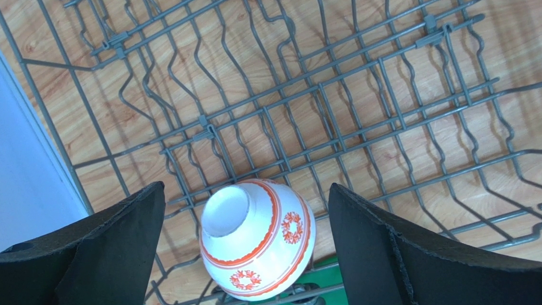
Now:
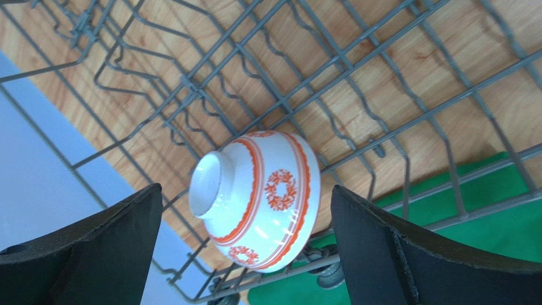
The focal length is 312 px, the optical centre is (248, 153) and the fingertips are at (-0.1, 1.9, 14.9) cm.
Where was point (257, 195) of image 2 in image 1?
[275, 227]
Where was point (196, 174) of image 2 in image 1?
[212, 201]
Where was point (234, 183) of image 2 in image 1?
[255, 214]
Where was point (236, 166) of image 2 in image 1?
[256, 201]
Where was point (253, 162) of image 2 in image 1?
[272, 201]
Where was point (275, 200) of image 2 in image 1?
[288, 234]
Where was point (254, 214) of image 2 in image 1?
[270, 243]
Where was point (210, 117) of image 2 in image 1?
[211, 157]
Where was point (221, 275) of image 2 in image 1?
out of view
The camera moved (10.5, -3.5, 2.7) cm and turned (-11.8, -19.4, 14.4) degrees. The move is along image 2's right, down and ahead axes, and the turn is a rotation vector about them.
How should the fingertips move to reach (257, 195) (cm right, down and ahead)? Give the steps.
In image 1: (275, 227)
Lens distortion: small
With the camera's turn undone = (275, 227) rotated by (11.8, 19.4, -14.4) degrees = (397, 142)
Disparity in x = 397 − 257 = 140 px
Pixels from centre = 397 − 248 = 149 px
Depth = (focal length × move right − pixels from centre × move ahead) / disparity = (312 × 10.5 − 149 × 2.7) / 140 = (3276 − 402.3) / 140 = 2873.7 / 140 = 20.5 cm
Right of the camera = (x − centre x) × depth / focal length = (257 − 248) × 20.5 / 312 = 0.6 cm
Down from the camera = (y − centre y) × depth / focal length = (195 − 153) × 20.5 / 312 = 2.8 cm
From the fingertips = (right, down, depth) − fingertips = (0.6, 2.8, 20.5) − (-0.1, 1.9, 14.9) = (0.7, 0.9, 5.6) cm
Between the fingers? no
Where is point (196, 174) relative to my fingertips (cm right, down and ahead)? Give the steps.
In image 1: (212, 201)
Lens distortion: small
With the camera's turn undone = (212, 201) rotated by (11.8, 19.4, -14.4) degrees = (323, 131)
Disparity in x = 323 − 196 = 127 px
Pixels from centre = 323 − 248 = 75 px
Depth = (focal length × move right − pixels from centre × move ahead) / disparity = (312 × 10.5 − 75 × 2.7) / 127 = (3276 − 202.5) / 127 = 3073.5 / 127 = 24.2 cm
Right of the camera = (x − centre x) × depth / focal length = (196 − 248) × 24.2 / 312 = -4.0 cm
Down from the camera = (y − centre y) × depth / focal length = (174 − 153) × 24.2 / 312 = 1.6 cm
From the fingertips = (right, down, depth) − fingertips = (-4.0, 1.6, 24.2) − (-0.1, 1.9, 14.9) = (-3.9, -0.3, 9.3) cm
Between the fingers? no
